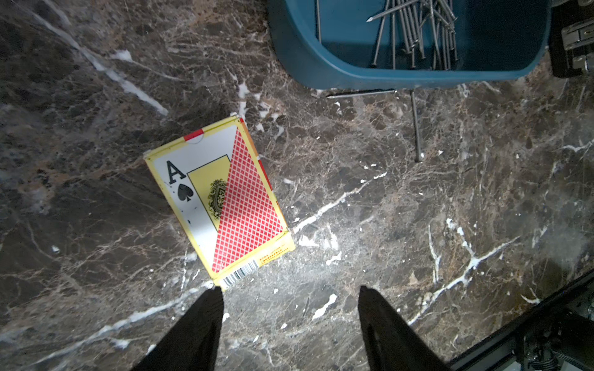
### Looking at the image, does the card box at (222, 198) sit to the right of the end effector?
No

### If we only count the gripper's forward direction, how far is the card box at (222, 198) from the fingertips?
Approximately 2.5 inches

